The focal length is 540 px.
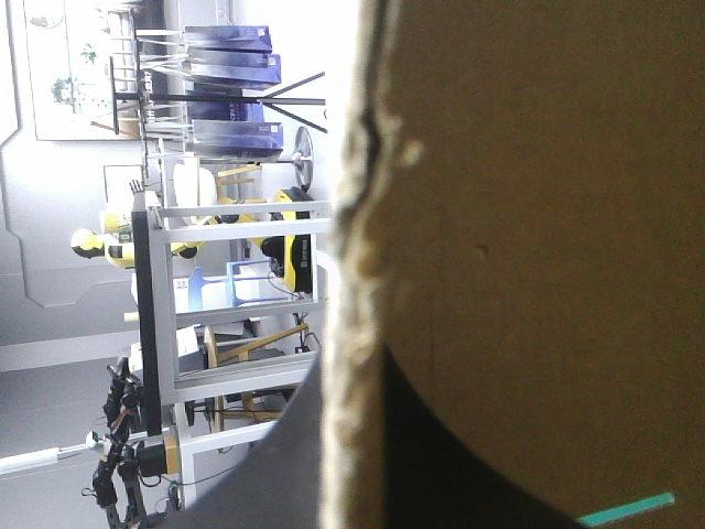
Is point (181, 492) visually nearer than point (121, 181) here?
Yes

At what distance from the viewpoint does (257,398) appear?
365.6cm

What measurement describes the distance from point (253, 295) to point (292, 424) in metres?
3.73

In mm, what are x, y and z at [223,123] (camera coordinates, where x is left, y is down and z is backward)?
(504, -458, -2204)

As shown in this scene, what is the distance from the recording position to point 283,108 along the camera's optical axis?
8.167ft

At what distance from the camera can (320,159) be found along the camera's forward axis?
10.925 feet

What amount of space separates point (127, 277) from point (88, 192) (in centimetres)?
81.5

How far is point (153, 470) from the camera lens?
1.78 m

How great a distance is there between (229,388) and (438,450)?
6.146 feet

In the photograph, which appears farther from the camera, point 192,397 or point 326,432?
point 192,397

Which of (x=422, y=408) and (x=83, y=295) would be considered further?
(x=83, y=295)

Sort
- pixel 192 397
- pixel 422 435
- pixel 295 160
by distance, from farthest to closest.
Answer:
pixel 295 160 → pixel 192 397 → pixel 422 435

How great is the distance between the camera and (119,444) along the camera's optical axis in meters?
1.75

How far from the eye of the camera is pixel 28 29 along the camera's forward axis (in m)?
4.58

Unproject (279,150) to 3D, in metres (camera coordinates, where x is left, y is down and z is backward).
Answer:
(0.283, -0.358, -2.240)

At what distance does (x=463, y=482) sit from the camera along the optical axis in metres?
0.07

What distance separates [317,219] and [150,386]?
2.634 ft

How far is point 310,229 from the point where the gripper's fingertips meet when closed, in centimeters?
188.5

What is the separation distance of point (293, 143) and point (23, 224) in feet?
8.74

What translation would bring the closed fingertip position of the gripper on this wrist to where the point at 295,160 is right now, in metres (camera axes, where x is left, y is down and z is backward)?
(0.352, -0.548, -3.528)

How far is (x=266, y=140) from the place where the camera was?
87.62 inches

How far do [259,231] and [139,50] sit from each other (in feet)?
2.96

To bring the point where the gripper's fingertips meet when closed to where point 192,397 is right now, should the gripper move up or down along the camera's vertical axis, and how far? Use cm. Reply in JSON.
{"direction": "down", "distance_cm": 49.7}

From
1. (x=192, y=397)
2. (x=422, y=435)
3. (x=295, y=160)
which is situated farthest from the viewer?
(x=295, y=160)

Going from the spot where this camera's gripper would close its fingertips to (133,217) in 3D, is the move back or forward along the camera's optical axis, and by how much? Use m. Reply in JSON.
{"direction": "forward", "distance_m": 1.565}

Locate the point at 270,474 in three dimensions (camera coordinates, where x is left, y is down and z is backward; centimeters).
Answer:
(1.0, 3.0, -7.0)

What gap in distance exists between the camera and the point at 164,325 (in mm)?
1766
